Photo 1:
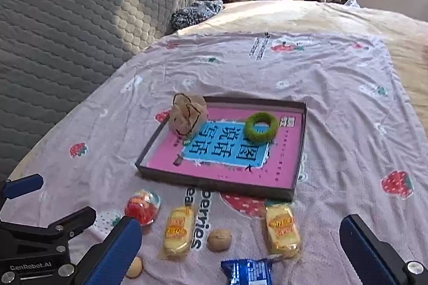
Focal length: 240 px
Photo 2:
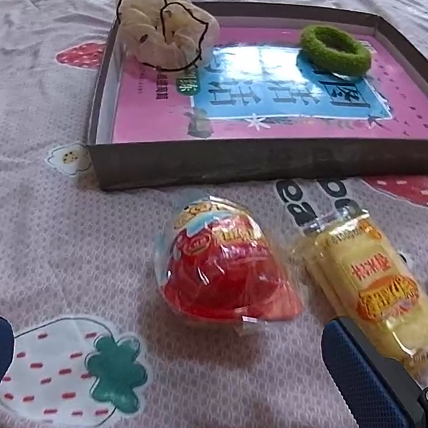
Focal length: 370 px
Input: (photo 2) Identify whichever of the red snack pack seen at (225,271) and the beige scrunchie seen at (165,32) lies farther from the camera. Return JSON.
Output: {"result": "beige scrunchie"}
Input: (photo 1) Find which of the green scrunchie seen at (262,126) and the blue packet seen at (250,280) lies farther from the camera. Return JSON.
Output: {"result": "green scrunchie"}
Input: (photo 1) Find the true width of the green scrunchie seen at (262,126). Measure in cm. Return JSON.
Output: {"result_cm": 6.7}
